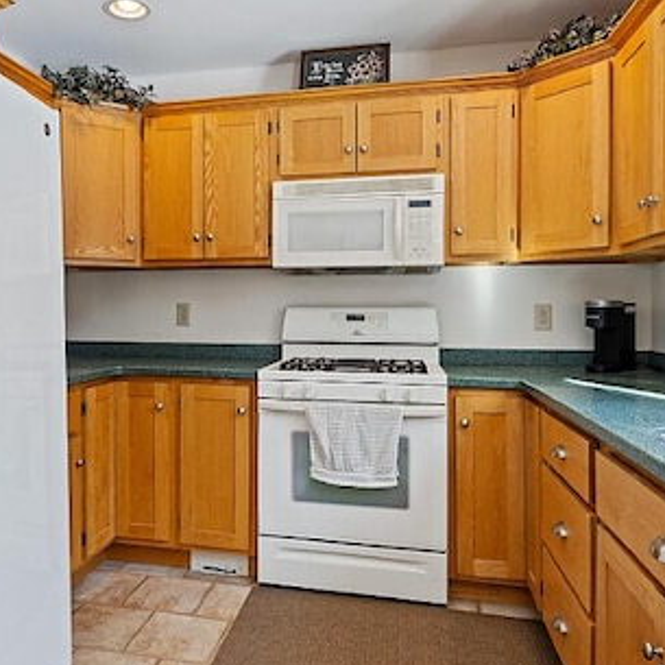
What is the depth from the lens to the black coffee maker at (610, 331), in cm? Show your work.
Edges: (610, 299), (610, 372)
Actual size across the line of sight ≈ 30.4 cm
Apparent size = 372 - 299 = 73 px
Focal length ≈ 630 px
Distance from the camera = focal length × actual size / apparent size = 630 × 30.4 / 73 = 262.4 cm
